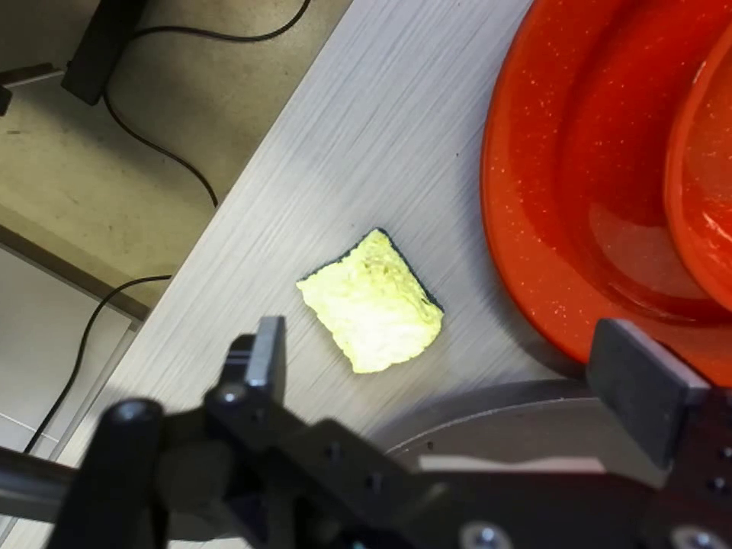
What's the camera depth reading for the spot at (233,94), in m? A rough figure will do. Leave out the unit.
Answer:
1.13
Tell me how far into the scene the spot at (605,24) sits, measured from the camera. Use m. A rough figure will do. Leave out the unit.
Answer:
0.23
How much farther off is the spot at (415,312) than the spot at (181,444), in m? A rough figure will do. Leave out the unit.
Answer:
0.17
